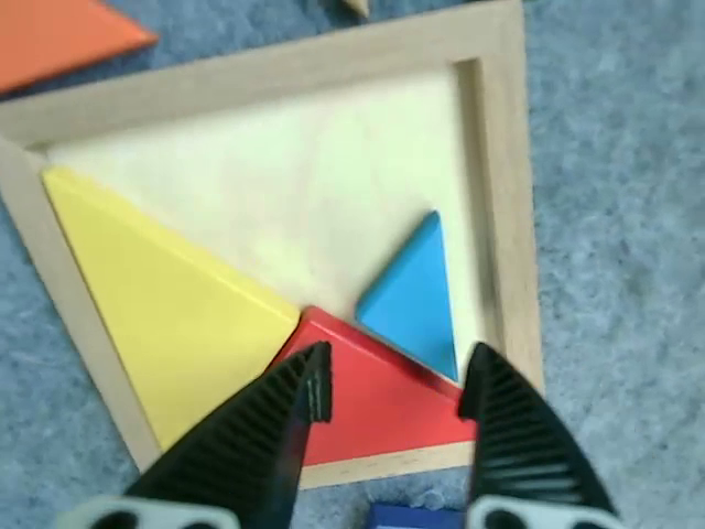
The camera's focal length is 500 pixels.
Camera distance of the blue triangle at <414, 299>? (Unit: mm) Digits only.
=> 127
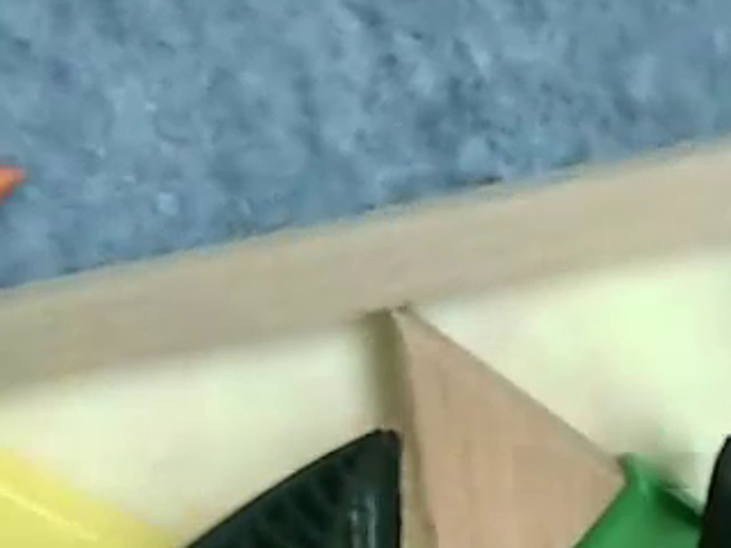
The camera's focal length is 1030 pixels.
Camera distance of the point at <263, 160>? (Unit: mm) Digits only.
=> 121
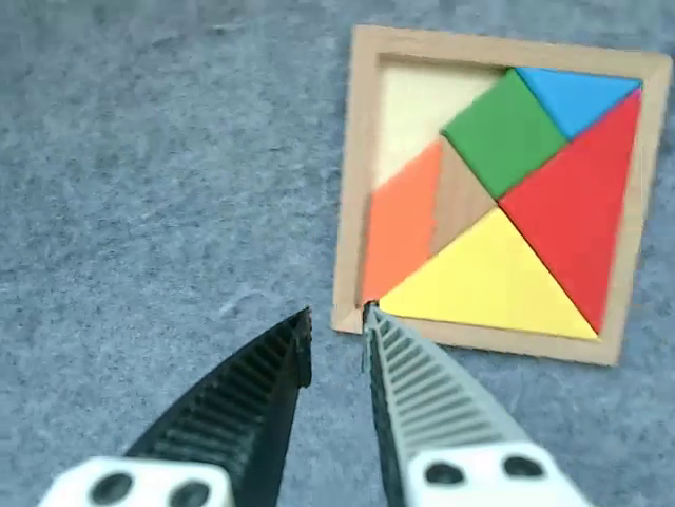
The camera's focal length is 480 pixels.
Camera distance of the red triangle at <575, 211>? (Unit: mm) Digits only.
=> 188
